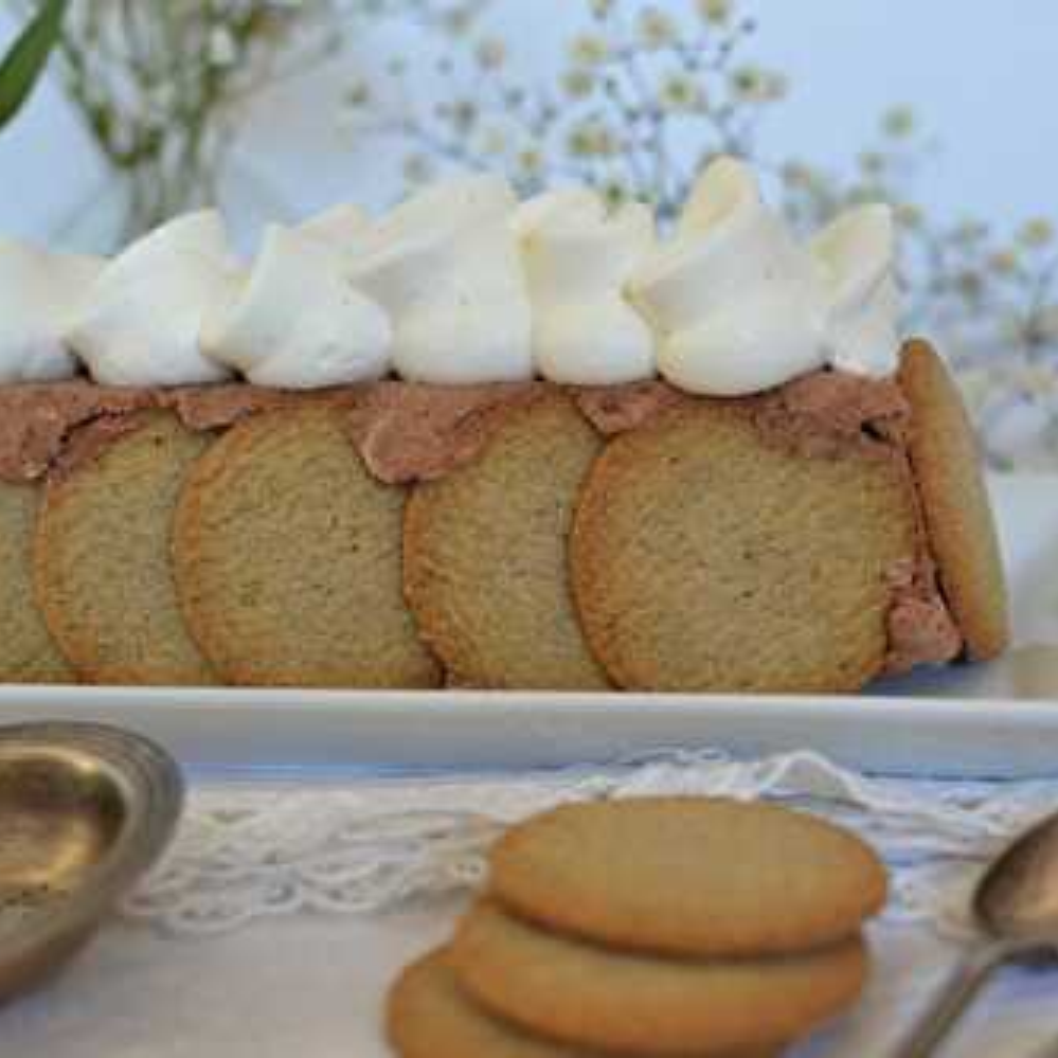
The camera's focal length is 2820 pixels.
Roughly how much farther back than the round butter cookie at column 687, row 875 is the chocolate mousse cake at column 430, row 455? (in mm) Digits only.
Answer: 96
How far away does the stack of cookies sit from the point where this was shot? (in mm) Digits only.
Answer: 425
The point at column 637, row 433 — depth? (in mm) Digits only.
Answer: 534
Is the separation between the point at column 262, row 570 and the camera under 860 millimeters?
Answer: yes
Please tell me the depth of the point at column 808, row 624 as seen from the camera. (in mm) Digits only.
Answer: 536
Any idea how far the point at column 808, row 624 is from the round butter cookie at column 687, row 875? (in mm) Digits only.
Answer: 108
Say the depth of the point at column 795, row 754. (in mm) Digits only.
Answer: 490
what is distance between the stack of cookies at column 649, row 938 and the chocolate mousse cake at column 430, row 455
(in mm) Digits only.
Answer: 138
